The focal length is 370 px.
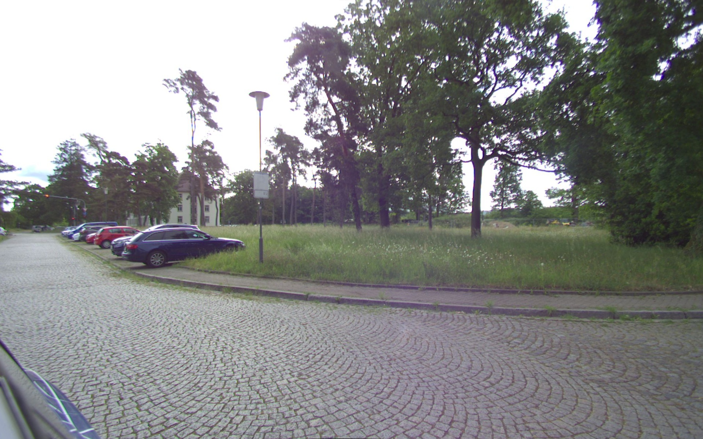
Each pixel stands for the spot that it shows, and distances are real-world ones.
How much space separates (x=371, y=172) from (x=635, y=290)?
112 ft

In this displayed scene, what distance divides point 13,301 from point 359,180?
2978 cm

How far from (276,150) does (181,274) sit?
205 feet

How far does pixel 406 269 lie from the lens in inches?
375

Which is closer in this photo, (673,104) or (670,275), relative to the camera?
(673,104)

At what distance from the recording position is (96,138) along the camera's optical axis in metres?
75.6

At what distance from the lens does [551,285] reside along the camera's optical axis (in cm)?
794

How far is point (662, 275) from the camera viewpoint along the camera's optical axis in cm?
858

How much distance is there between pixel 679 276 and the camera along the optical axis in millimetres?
8432

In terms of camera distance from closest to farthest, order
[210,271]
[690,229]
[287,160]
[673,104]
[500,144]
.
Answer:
1. [673,104]
2. [210,271]
3. [690,229]
4. [500,144]
5. [287,160]

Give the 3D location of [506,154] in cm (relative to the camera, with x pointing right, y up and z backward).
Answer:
(1035, 402, -2360)

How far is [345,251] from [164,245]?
7.03 meters

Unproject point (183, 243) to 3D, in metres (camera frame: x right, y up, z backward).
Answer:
(-6.32, -0.96, -14.17)

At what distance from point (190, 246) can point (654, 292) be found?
14141 millimetres

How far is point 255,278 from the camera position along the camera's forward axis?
33.3 feet

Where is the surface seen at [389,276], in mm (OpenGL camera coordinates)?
(1077, -1400, -9097)

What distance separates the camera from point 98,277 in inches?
451

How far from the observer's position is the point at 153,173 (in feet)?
250

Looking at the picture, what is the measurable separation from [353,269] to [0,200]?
294 ft

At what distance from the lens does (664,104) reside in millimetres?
7339

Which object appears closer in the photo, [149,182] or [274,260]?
[274,260]

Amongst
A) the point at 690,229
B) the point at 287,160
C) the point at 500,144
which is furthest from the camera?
the point at 287,160
